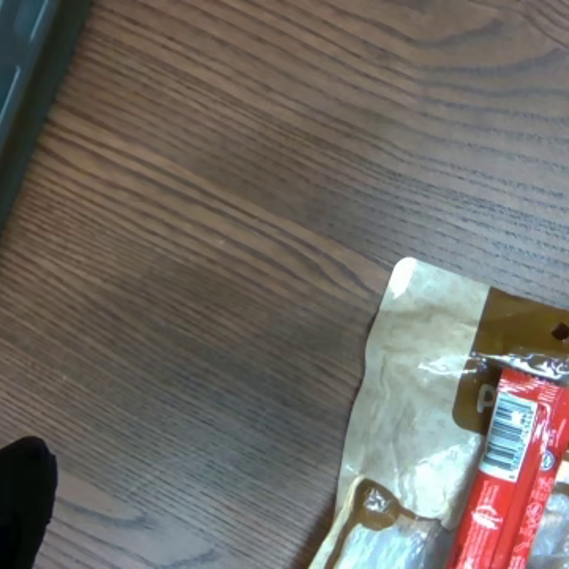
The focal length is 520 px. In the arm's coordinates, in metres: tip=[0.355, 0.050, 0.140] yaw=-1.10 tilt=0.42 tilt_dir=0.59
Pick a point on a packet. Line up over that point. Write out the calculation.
Packet: at (459, 331)
Going straight down, the gripper lands at: (332, 345)
Offset right in the image ≈ 0.058 m
Offset up in the image ≈ 0.009 m
Image right, in the arm's axes = (cos(yaw), sin(yaw)) = (cos(-1.10), sin(-1.10)) = (0.454, -0.891)
Image up, in the arm's axes = (-sin(yaw), cos(yaw)) = (0.891, 0.454)
Move = offset right · image right + offset up · image up = 0.058 · (0.454, -0.891) + 0.009 · (0.891, 0.454) = (0.034, -0.048) m
Goal = tip + move = (0.355, 0.050) + (0.034, -0.048) = (0.389, 0.002) m
Distance to move = √(0.034² + (-0.048)²) = 0.059 m
Lined up to begin with (within 0.02 m)? 0.059 ≥ 0.02, so no
